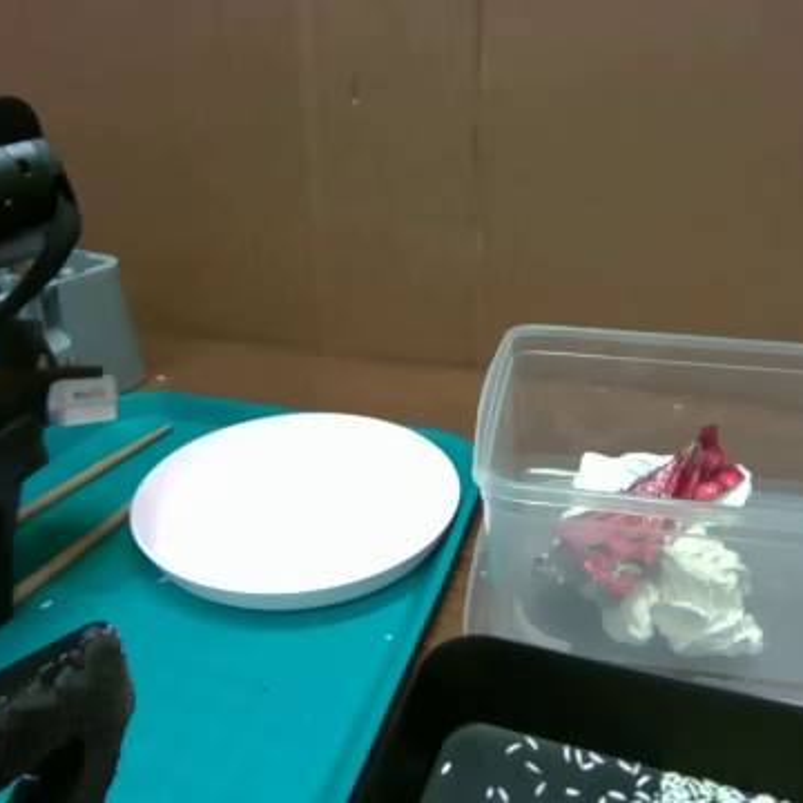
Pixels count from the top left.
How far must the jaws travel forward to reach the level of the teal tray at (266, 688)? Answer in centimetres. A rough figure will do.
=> 16 centimetres.
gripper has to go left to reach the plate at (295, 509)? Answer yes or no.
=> Yes.
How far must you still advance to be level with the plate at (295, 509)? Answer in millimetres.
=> 291 millimetres.
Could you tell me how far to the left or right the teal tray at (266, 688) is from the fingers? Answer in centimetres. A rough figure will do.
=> Left by 9 centimetres.
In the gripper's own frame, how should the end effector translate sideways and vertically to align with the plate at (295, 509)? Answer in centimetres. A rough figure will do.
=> Left by 11 centimetres and down by 17 centimetres.
